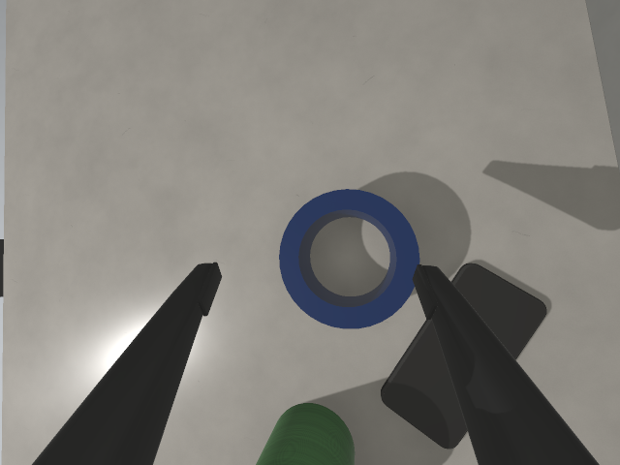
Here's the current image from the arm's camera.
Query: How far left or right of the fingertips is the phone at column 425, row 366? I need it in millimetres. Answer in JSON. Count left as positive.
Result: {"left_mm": -96}
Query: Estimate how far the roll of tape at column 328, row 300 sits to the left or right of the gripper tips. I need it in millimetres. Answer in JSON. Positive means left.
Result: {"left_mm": -11}
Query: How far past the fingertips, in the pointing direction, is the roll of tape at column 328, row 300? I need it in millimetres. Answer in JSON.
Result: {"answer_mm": 57}
